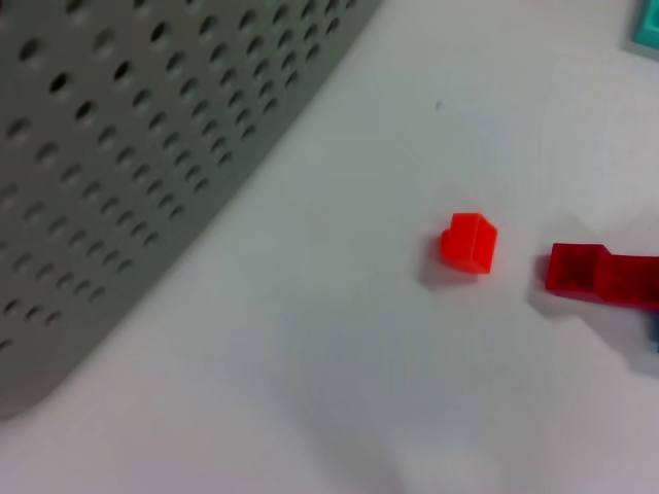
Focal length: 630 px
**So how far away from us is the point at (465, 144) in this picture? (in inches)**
Depth: 8.6 inches.

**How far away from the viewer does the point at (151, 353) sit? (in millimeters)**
Roughly 206 millimeters.

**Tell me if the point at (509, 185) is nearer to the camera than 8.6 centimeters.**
Nope.

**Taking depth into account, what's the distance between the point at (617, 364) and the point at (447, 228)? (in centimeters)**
Just about 6.8 centimeters.

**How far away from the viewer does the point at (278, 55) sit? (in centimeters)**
Roughly 16.3 centimeters from the viewpoint.

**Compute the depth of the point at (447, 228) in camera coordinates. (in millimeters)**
Roughly 211 millimeters.

